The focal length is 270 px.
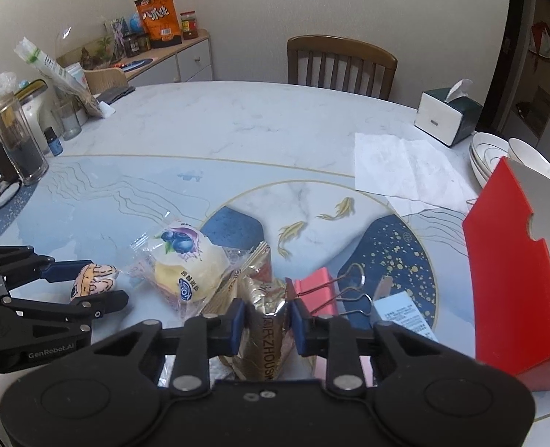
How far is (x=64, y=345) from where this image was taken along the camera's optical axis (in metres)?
0.111

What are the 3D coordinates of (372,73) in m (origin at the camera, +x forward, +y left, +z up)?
(0.953, -0.399, 0.621)

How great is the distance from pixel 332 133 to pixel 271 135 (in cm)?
9.5

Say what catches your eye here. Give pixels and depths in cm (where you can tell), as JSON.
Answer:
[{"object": "gold foil snack packet", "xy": [264, 331], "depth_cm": 12.3}, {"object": "clear-wrapped blueberry bun", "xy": [187, 263]}, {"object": "pink binder clip", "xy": [317, 289], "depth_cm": 20.9}, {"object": "red container", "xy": [509, 284]}]

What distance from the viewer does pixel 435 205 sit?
303mm

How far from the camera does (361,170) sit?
1.123 feet

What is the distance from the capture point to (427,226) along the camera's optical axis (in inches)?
11.09

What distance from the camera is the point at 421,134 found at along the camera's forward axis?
0.426 metres

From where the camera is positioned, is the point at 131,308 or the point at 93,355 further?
the point at 131,308

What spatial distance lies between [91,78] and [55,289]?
69.2 centimetres

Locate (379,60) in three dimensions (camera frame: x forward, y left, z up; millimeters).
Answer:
(868, -406, 636)

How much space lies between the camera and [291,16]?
884 millimetres

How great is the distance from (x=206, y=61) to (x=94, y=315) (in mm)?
1201

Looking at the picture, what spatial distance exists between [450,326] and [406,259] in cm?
8.3

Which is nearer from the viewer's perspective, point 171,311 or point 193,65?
point 171,311

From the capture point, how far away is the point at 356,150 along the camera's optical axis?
373mm

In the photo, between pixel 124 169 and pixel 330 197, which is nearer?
pixel 330 197

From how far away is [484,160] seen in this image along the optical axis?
0.315m
